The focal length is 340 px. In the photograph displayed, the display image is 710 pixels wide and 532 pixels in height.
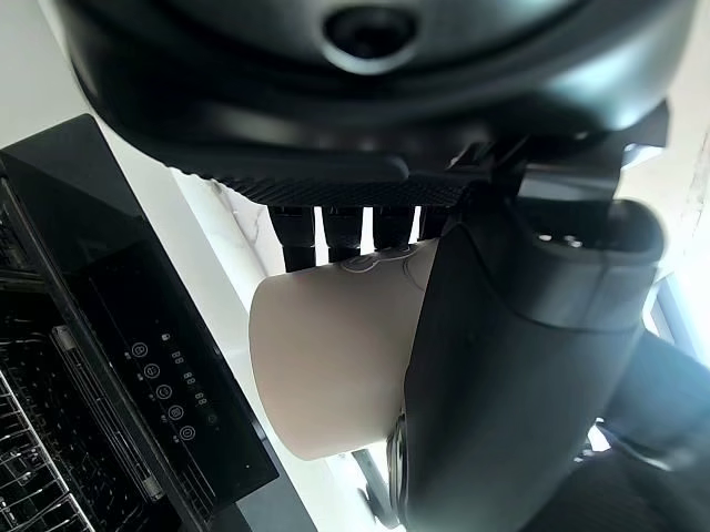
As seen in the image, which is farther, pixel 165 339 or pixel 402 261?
pixel 165 339

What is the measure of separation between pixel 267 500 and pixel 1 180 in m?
0.405

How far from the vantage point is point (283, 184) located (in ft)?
0.254

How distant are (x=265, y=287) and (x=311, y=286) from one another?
1.9 centimetres

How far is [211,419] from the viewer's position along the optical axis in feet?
1.114

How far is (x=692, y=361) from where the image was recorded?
0.066 m

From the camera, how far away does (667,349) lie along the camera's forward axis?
6.7 centimetres

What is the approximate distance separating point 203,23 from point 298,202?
5.0cm

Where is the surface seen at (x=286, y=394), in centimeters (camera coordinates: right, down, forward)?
(-2.6, 3.7, 10.5)

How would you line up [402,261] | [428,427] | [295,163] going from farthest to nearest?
[402,261]
[428,427]
[295,163]

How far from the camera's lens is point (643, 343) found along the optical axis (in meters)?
0.067

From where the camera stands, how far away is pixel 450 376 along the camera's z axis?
7.0 cm

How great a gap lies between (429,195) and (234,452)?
36.3cm

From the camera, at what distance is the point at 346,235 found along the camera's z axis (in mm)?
133

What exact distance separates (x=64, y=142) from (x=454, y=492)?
434 millimetres

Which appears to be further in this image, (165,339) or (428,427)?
(165,339)

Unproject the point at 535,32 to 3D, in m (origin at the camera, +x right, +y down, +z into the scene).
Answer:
(0.020, -0.029, 0.040)

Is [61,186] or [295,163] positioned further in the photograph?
[61,186]

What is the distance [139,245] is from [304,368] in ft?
1.009

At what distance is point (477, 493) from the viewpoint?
7.5 cm

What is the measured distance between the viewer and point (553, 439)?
0.065 meters

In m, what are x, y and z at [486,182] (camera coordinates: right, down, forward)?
(0.021, -0.017, 0.062)

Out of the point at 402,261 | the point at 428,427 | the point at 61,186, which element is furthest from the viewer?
the point at 61,186
